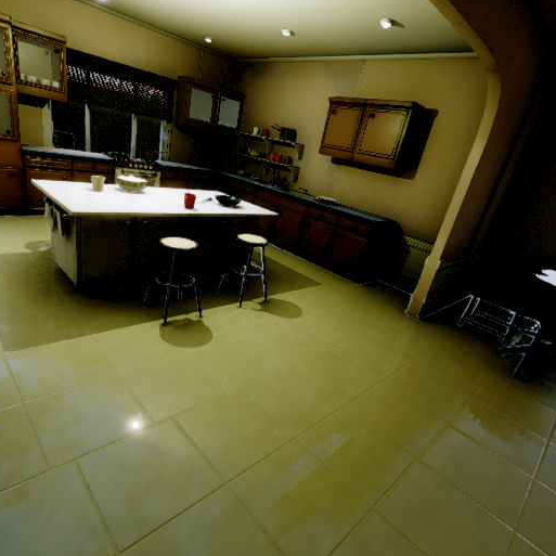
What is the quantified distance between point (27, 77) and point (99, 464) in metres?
4.94

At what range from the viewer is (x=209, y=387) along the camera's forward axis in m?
2.18

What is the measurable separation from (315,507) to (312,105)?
5.48m

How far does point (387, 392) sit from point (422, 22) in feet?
11.4

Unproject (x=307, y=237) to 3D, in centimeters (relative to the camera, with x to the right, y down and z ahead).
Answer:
(42, -58, 518)

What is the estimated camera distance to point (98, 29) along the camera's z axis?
4.99 metres

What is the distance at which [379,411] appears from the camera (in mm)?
2316

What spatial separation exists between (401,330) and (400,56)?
3448mm

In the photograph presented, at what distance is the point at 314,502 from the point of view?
1594 millimetres

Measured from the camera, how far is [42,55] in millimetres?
4530

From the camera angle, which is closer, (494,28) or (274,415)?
(274,415)

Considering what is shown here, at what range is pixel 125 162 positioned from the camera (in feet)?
17.0

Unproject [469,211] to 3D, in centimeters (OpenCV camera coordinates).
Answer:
(204, -69, 382)

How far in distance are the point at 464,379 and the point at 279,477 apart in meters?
1.99

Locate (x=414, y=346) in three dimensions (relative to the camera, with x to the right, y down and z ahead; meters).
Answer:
(1.29, 0.66, 3.32)

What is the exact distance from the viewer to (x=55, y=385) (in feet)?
6.29

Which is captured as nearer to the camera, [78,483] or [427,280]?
[78,483]

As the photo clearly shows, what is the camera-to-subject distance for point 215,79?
6525 mm

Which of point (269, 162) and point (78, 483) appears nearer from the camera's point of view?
point (78, 483)

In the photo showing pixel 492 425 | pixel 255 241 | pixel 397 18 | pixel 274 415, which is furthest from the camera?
pixel 397 18

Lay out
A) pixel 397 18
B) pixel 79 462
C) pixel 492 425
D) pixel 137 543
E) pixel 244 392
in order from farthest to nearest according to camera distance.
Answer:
pixel 397 18
pixel 492 425
pixel 244 392
pixel 79 462
pixel 137 543

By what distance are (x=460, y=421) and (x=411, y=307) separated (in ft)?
5.71

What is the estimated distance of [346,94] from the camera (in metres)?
5.14
